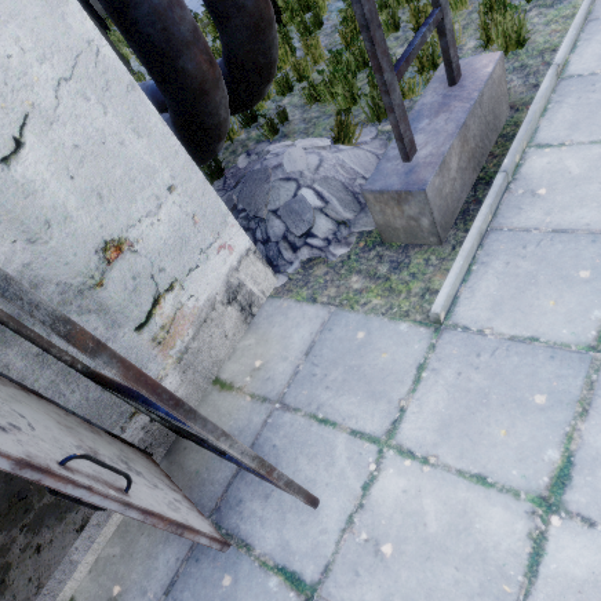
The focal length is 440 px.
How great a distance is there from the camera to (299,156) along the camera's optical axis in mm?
4796

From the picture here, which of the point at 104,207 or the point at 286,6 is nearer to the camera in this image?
the point at 104,207

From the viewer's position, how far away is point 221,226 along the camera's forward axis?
152 inches

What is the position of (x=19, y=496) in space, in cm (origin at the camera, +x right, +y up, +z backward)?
(-258, -183, -396)

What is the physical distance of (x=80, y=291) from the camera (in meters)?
3.03

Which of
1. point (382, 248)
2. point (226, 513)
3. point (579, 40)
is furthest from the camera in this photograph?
point (579, 40)

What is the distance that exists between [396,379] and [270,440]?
1.05 m

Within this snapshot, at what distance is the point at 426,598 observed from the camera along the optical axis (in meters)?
2.15

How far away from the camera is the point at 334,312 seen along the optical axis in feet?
12.6

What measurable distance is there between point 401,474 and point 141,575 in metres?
2.03

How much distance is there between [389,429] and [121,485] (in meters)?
1.68

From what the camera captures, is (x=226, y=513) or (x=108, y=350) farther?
(x=226, y=513)

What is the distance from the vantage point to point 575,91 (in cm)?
425

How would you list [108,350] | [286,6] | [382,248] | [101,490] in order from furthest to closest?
[286,6] > [382,248] > [101,490] > [108,350]

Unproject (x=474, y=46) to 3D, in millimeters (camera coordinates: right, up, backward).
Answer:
(2102, 2999, -5628)

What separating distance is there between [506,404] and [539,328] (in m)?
0.60

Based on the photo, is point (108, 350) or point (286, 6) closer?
point (108, 350)

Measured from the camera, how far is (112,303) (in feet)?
10.5

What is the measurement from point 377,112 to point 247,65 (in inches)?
60.9

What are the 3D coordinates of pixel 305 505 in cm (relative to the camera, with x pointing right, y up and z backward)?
(3, -137, -280)

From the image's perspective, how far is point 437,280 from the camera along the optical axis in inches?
139

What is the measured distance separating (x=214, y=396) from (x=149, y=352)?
28.1 inches

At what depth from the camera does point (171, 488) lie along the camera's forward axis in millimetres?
3048
